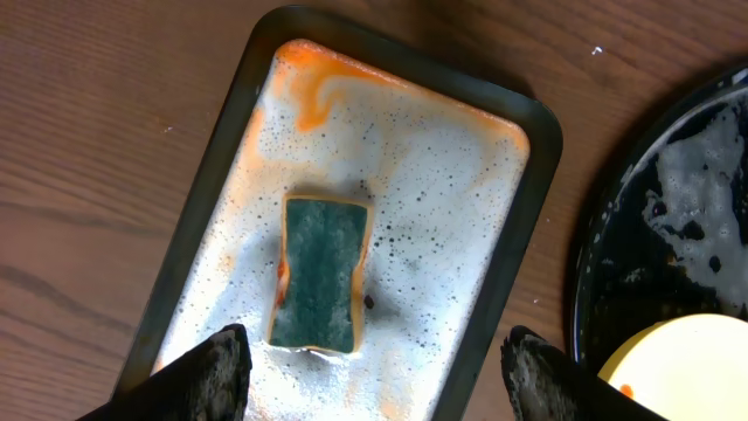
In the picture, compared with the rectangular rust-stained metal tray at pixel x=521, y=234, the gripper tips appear lower.
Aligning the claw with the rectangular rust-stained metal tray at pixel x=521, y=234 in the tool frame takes 3.8 inches right and 2.1 inches down.
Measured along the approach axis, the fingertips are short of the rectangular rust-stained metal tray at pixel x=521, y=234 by 5.9 inches.
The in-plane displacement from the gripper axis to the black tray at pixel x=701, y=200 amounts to 8.8 inches right and 1.3 inches down.
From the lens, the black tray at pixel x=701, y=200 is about 10.1 inches away.
